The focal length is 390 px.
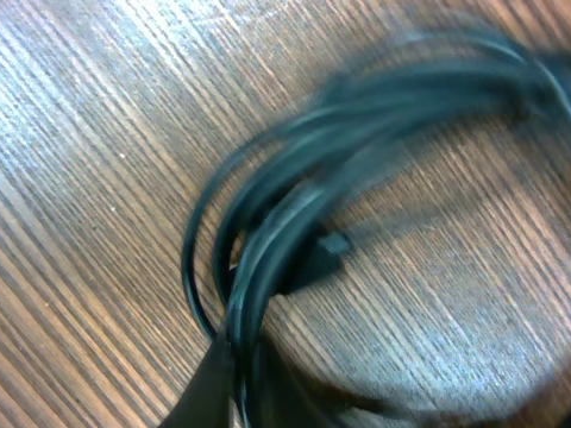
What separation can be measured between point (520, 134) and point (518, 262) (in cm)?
3.2

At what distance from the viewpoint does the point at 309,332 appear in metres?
0.110

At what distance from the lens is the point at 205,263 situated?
0.106 m

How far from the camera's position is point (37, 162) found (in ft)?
0.334

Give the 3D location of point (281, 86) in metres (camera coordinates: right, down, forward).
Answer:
(-0.001, -0.032, 0.097)

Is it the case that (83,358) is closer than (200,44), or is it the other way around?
(200,44)

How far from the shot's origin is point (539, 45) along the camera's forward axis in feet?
0.307

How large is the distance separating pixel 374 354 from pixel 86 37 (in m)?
0.116

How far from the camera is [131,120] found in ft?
0.325

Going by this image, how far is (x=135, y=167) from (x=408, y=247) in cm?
7.6

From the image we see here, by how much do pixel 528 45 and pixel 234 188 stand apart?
7.6cm

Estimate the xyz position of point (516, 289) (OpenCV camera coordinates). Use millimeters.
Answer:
(60, 20, 106)

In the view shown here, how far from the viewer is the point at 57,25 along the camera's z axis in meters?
0.094

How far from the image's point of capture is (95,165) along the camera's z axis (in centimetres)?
10.2

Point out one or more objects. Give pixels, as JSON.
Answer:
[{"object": "cables", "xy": [262, 257]}]

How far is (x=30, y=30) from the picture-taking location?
0.310ft
